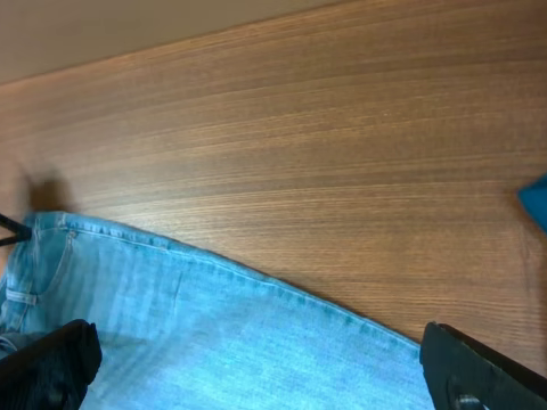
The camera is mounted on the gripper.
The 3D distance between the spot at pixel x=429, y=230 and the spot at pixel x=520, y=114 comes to 14cm.
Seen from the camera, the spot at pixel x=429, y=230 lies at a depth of 36cm.
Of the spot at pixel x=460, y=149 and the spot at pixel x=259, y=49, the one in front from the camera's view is the spot at pixel x=460, y=149.
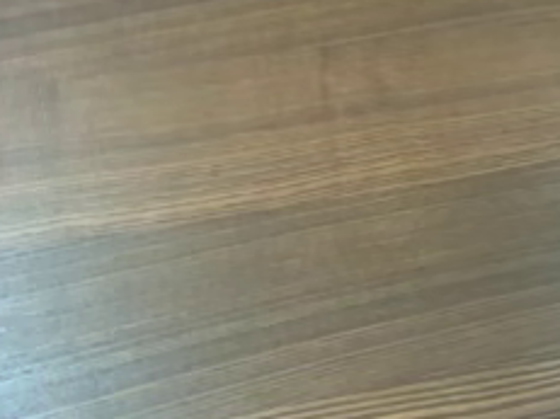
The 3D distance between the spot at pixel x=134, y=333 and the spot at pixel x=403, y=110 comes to 21cm.
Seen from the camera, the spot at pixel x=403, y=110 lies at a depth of 50cm.
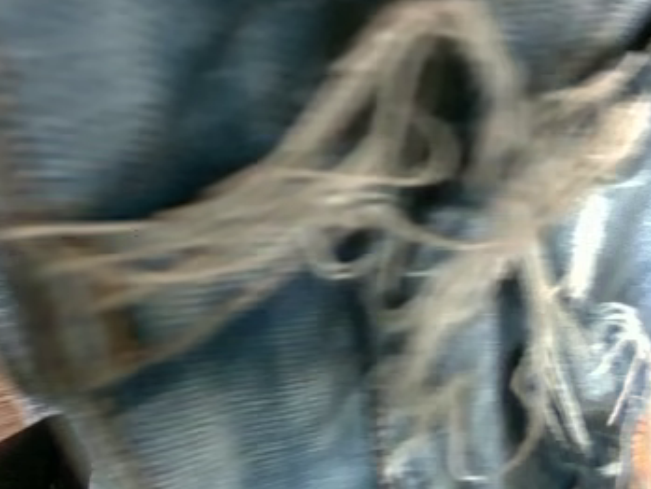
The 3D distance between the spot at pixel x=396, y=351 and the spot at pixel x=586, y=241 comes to 5cm.
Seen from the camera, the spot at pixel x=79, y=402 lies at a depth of 11cm.
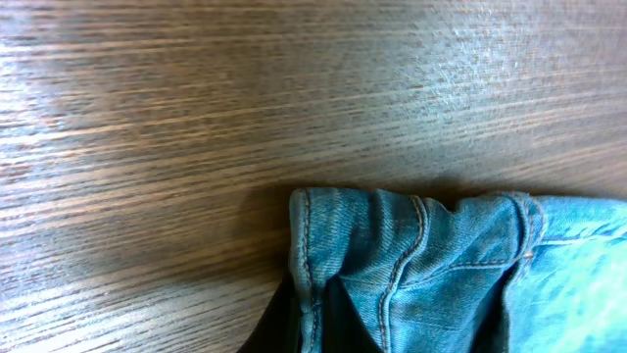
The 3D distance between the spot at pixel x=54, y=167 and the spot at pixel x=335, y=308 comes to 7cm.
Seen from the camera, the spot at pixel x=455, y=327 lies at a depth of 12cm.
